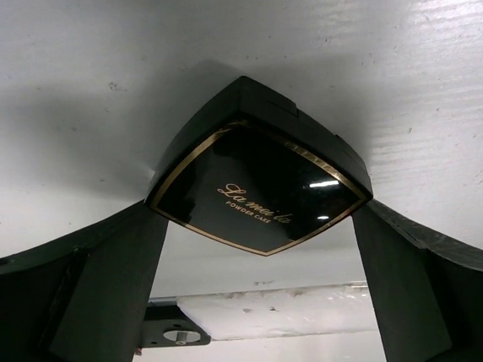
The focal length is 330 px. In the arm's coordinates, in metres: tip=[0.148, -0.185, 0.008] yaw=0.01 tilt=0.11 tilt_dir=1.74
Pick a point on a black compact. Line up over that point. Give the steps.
Black compact: pixel (262, 197)
Going straight down, the gripper lands at: (259, 200)
Error right in the image: about 0.003 m
Error up in the image: about 0.024 m
Image right, in the arm's axes = (cos(yaw), sin(yaw)) = (cos(0.01), sin(0.01)) = (1.000, 0.010)
Image up, in the arm's axes = (-sin(yaw), cos(yaw)) = (-0.010, 1.000)
Move = error right * image right + error up * image up = 0.003 * (1.000, 0.010) + 0.024 * (-0.010, 1.000) = (0.003, 0.024) m
Goal = tip + move = (0.148, -0.185) + (0.003, 0.024) = (0.151, -0.161) m
Length of the move = sqrt(0.003^2 + 0.024^2) = 0.024 m
Lined up before the move (within 0.02 m)? 0.024 >= 0.02, so no
